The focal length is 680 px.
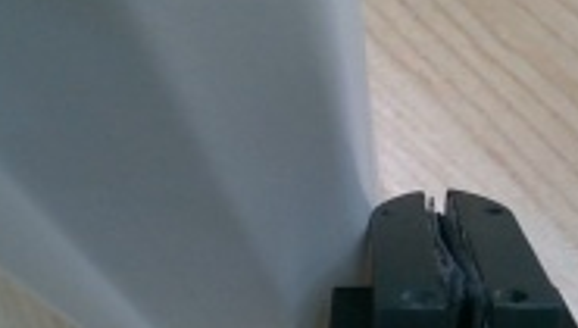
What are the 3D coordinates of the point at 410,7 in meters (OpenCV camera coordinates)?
(0.026, -0.033, 0.145)

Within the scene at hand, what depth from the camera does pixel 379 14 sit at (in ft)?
0.48

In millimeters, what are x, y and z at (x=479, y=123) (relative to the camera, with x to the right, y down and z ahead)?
(37, -8, 128)

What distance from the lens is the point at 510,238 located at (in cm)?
8.4

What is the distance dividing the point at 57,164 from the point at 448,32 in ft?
0.30

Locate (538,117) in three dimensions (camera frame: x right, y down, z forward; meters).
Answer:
(0.048, -0.009, 0.126)

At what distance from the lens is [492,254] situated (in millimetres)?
80

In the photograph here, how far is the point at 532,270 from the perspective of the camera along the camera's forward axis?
77mm

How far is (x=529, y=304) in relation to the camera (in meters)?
0.07

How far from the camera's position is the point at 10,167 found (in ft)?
0.23

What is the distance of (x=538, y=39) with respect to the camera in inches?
5.34

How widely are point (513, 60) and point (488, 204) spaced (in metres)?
0.05

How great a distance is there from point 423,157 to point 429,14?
3.5cm

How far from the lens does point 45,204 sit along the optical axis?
0.245ft

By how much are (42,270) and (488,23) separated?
0.10 meters

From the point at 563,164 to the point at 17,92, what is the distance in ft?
0.31

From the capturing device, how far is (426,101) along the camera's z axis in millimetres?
132

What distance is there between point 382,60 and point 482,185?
35mm
